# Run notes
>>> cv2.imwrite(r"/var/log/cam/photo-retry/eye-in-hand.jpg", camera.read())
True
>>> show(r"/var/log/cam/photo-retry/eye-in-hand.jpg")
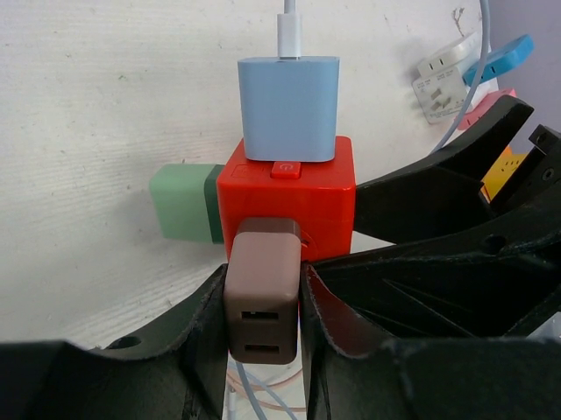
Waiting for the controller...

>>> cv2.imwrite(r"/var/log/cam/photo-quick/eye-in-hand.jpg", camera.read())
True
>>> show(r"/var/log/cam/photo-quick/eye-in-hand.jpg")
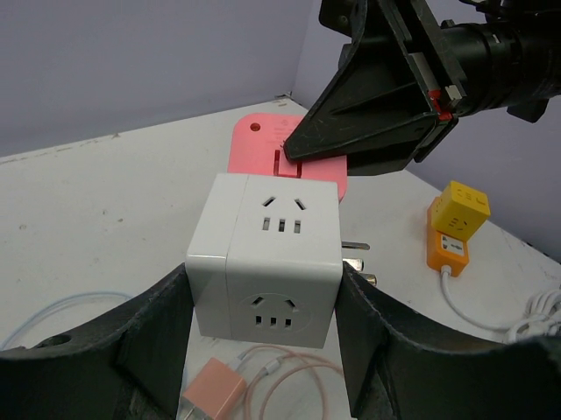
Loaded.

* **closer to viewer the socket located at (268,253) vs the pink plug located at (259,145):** the socket
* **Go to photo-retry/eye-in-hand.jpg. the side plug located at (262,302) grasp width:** 2.5 cm
